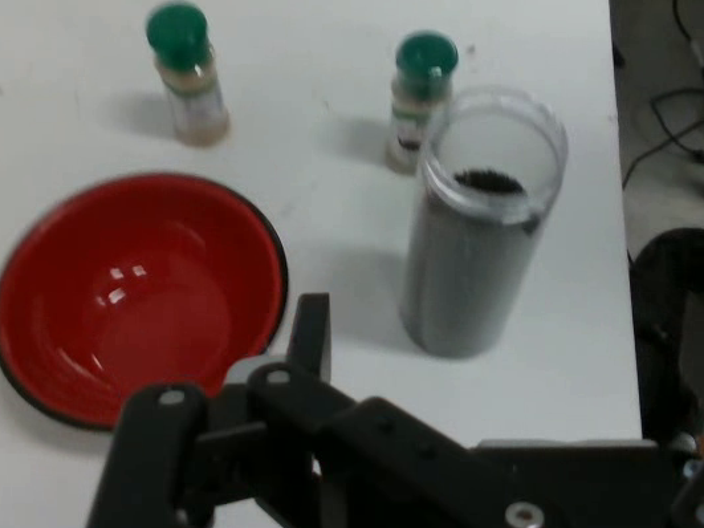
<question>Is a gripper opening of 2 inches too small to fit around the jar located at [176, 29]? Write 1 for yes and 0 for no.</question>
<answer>0</answer>
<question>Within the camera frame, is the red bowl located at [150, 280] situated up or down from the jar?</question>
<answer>down</answer>
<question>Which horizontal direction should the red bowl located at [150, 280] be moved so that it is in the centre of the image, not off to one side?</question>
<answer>right</answer>
